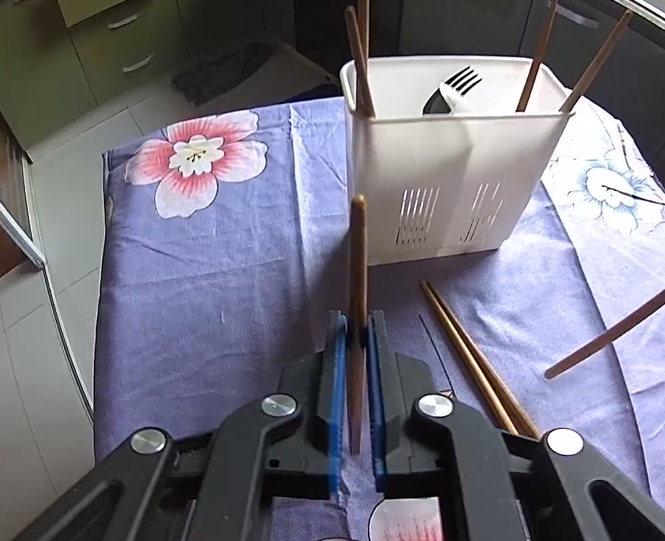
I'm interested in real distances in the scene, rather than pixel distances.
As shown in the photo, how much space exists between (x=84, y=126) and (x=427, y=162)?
1834mm

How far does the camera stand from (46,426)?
3.023 feet

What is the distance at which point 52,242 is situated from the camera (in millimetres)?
1254

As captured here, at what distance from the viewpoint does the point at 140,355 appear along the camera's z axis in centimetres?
30.6

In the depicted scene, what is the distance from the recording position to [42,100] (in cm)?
130.0

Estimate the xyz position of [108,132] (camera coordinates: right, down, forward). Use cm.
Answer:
(-98.0, -56.5, 153.8)

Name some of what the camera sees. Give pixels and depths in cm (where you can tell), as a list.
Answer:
- fork (456, 86)
- chopstick (358, 268)
- white utensil holder (456, 170): 24.6 cm

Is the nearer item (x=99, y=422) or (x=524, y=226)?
(x=99, y=422)

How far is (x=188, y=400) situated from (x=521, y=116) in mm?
296

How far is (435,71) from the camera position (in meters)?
0.245

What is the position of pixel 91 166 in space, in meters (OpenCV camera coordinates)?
(-0.982, -0.391, 1.439)

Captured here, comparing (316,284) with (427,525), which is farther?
(316,284)

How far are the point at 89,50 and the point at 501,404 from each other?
5.803 ft

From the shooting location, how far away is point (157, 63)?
1.552 metres

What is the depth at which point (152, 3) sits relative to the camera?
129.5cm

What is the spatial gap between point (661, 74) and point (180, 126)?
840 millimetres

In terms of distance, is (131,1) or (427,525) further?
(131,1)

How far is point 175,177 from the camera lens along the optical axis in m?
0.406
